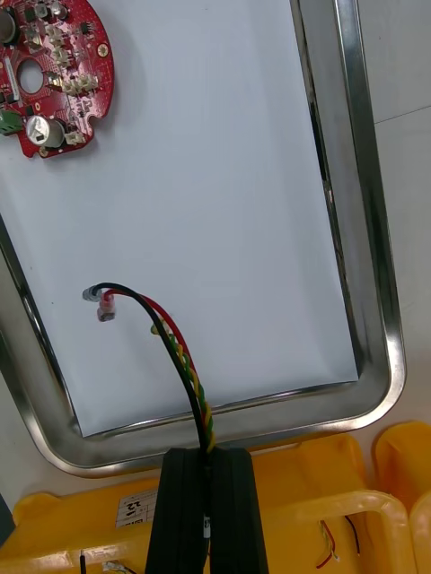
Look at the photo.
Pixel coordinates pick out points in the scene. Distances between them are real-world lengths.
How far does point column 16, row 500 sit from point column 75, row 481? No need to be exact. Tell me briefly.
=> Estimated: 2 inches.
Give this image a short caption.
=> Gripper holding wires over a lined metal tray
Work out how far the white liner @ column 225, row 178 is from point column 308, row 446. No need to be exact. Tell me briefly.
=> I get 8 inches.
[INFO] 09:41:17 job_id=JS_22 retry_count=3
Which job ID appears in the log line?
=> The job ID in the log line is JS_22.
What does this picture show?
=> A black gripper holds a bundle of colored wires over a metal tray lined with white, with a red circuit board in the tray and yellow plastic bins beside it.
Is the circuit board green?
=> No, it's red.
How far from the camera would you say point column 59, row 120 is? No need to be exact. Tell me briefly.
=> About 8 inches from the camera.
